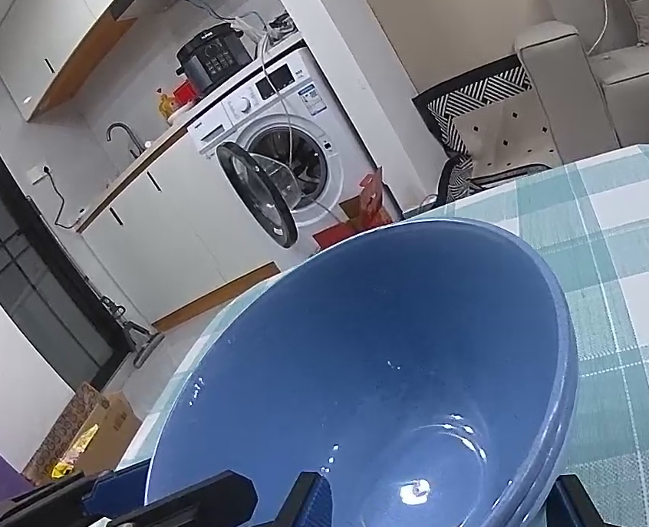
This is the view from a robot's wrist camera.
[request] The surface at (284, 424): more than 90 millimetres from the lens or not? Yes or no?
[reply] Yes
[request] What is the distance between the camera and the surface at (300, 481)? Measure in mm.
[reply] The depth of the surface at (300, 481) is 110 millimetres.
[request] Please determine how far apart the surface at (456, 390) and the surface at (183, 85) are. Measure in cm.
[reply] The estimated distance from the surface at (183, 85) to the surface at (456, 390) is 250 centimetres.
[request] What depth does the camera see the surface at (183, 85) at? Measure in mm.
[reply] The surface at (183, 85) is at a depth of 2315 millimetres.
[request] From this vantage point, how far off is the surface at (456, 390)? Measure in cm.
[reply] From the viewpoint of this photo, the surface at (456, 390) is 19 centimetres away.
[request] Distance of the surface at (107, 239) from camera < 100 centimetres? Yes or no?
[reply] No
